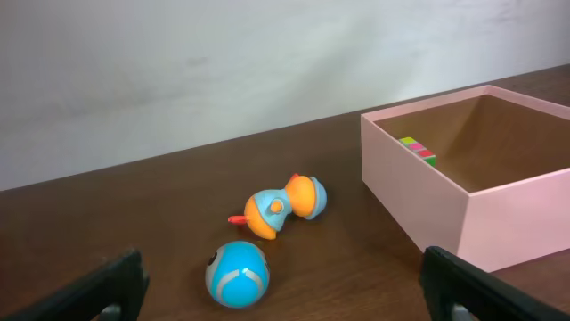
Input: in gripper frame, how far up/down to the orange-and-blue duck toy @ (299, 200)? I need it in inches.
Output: 4.8 in down.
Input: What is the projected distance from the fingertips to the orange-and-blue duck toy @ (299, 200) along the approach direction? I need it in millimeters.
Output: 220 mm.
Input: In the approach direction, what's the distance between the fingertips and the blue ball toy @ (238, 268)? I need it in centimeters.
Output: 11.3 cm.
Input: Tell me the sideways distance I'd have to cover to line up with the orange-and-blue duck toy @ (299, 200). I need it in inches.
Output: 0.7 in to the right.
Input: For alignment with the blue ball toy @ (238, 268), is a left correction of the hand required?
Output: Yes.
